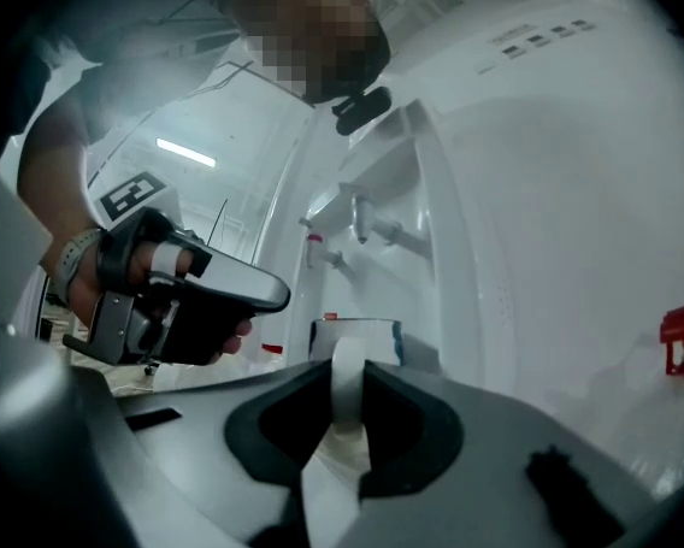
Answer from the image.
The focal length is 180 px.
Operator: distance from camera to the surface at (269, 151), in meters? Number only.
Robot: 2.756
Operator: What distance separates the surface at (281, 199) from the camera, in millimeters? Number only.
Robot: 832
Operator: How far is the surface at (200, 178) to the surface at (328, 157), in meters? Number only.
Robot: 3.667
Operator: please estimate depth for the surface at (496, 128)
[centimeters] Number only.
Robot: 26.3
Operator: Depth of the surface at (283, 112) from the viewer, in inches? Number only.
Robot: 87.8
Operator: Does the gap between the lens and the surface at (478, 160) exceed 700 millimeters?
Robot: No
